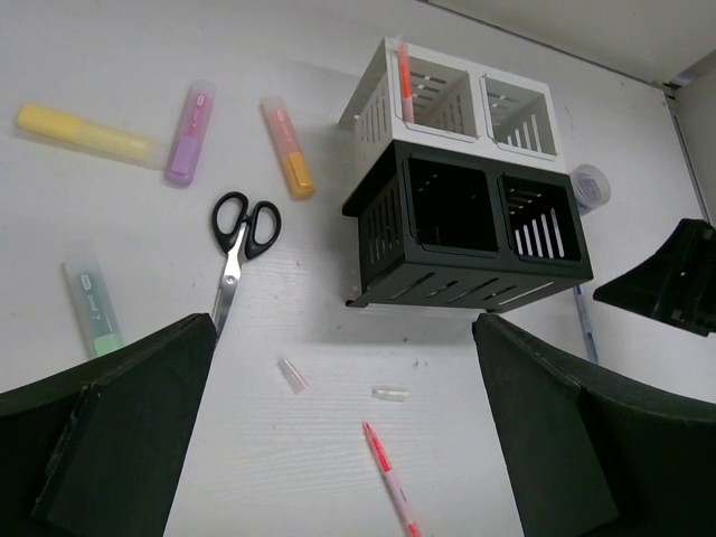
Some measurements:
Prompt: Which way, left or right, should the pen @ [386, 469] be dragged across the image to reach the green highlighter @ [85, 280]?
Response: left

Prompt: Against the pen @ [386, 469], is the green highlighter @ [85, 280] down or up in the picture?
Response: up

